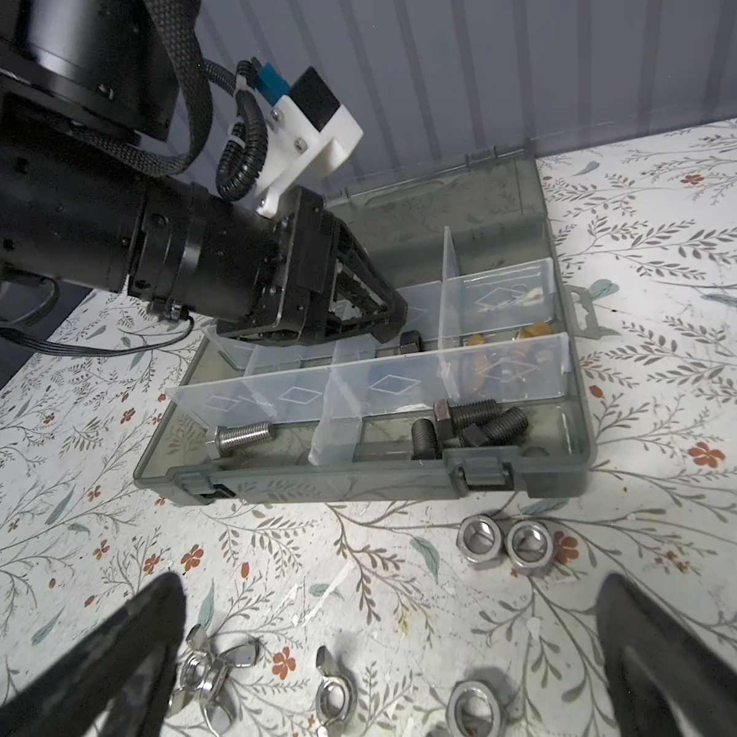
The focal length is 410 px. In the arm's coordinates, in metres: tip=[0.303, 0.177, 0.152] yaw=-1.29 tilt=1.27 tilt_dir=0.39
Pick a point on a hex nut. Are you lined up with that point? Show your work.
Hex nut: at (480, 535)
Spot straight below the gripper: (483, 692)
Gap right in the image ≈ 0.008 m
Gap up in the image ≈ 0.067 m
Image right, in the arm's axes = (cos(yaw), sin(yaw)) = (cos(-1.29), sin(-1.29)) = (0.277, -0.961)
Image up, in the arm's axes = (-sin(yaw), cos(yaw)) = (0.961, 0.277)
Move = gap right * image right + gap up * image up = 0.008 * (0.277, -0.961) + 0.067 * (0.961, 0.277) = (0.067, 0.011) m
Target = tip + move = (0.303, 0.177) + (0.067, 0.011) = (0.370, 0.188) m
Length of the move = sqrt(0.067^2 + 0.011^2) = 0.068 m
Lined up (within 0.02 m)? 0.068 >= 0.02, so no
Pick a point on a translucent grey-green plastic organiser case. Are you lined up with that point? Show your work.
Translucent grey-green plastic organiser case: at (471, 287)
Spot straight below the gripper: (483, 692)
Gap right in the image ≈ 0.034 m (measured in the arm's xy plane; from this camera angle, the point appears left of the landing spot)
Gap up in the image ≈ 0.207 m
Image right, in the arm's axes = (cos(yaw), sin(yaw)) = (cos(-1.29), sin(-1.29)) = (0.277, -0.961)
Image up, in the arm's axes = (-sin(yaw), cos(yaw)) = (0.961, 0.277)
Move = gap right * image right + gap up * image up = 0.034 * (0.277, -0.961) + 0.207 * (0.961, 0.277) = (0.208, 0.025) m
Target = tip + move = (0.303, 0.177) + (0.208, 0.025) = (0.511, 0.202) m
Length of the move = sqrt(0.208^2 + 0.025^2) = 0.209 m
Lined up (within 0.02 m)? 0.209 >= 0.02, so no
